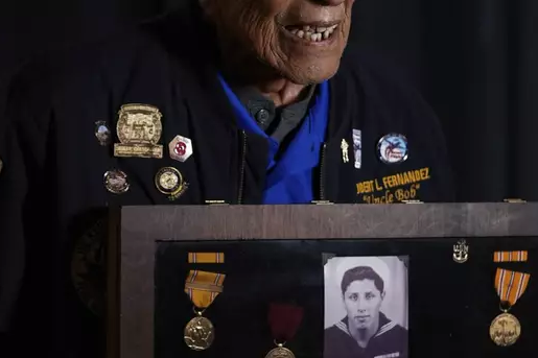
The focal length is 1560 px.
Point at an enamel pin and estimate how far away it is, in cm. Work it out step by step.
Pixel: (139, 132)
Edges: (138, 157), (139, 104)
Size in the image = sqrt((139 - 138)**2 + (157 - 104)**2) = 53 px
Real size ~ 5.6 cm
Depth = focal length * real size / size in the image = 1560 * 5.6 / 53 = 164.8 cm
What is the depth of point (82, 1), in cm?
184.5
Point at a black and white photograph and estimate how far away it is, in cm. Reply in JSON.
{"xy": [366, 323], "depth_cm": 149.0}
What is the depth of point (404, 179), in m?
1.841
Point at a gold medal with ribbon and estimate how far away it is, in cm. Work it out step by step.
Pixel: (202, 302)
Edges: (197, 350), (206, 271)
Size in the image = sqrt((206 - 197)**2 + (350 - 271)**2) = 80 px
Real size ~ 7.4 cm
Depth = focal length * real size / size in the image = 1560 * 7.4 / 80 = 144.3 cm
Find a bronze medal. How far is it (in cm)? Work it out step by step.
Pixel: (508, 301)
Edges: (503, 345), (512, 271)
Size in the image = sqrt((512 - 503)**2 + (345 - 271)**2) = 75 px
Real size ~ 7.3 cm
Depth = focal length * real size / size in the image = 1560 * 7.3 / 75 = 151.8 cm
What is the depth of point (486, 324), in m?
1.515
